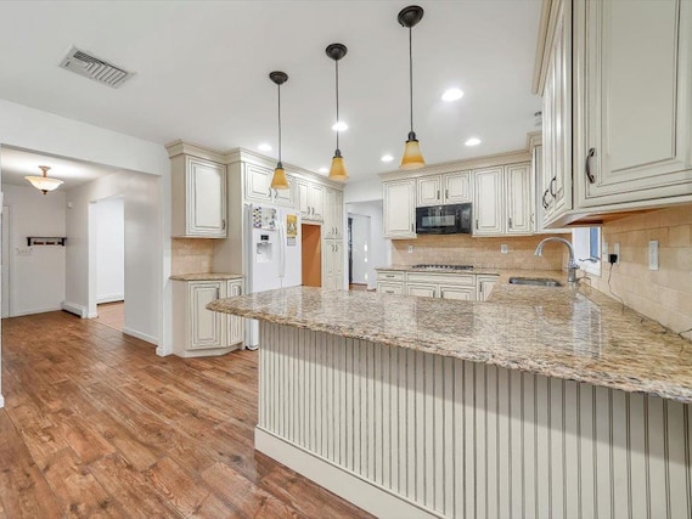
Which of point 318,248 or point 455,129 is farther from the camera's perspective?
point 318,248

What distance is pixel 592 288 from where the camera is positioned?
8.05 feet

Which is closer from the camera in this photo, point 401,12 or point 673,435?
point 673,435

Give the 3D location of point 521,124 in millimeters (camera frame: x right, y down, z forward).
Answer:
(1726, -1341, 3224)

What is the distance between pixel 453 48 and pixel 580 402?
6.59 ft

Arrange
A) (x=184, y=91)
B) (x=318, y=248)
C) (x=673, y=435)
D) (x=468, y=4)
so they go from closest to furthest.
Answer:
(x=673, y=435)
(x=468, y=4)
(x=184, y=91)
(x=318, y=248)

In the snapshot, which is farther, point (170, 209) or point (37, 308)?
point (37, 308)

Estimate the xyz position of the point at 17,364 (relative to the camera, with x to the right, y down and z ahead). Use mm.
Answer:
(-3595, 1144, 3232)

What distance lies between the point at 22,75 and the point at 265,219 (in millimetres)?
2335

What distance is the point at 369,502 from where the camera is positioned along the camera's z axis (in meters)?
1.51

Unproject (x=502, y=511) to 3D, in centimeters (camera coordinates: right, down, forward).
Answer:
(57, 93, 119)

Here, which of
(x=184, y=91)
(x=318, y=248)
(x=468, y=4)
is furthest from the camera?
(x=318, y=248)

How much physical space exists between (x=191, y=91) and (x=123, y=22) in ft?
2.42

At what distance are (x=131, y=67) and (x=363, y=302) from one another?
2236 millimetres

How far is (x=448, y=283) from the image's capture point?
415cm

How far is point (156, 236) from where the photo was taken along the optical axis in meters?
3.71

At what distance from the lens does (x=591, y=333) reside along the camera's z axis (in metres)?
1.15

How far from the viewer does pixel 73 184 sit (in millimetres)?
5512

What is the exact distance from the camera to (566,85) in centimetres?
127

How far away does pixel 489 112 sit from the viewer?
9.60 ft

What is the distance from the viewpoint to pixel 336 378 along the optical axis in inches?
62.6

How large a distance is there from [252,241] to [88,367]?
2180 mm

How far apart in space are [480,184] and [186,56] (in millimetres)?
3694
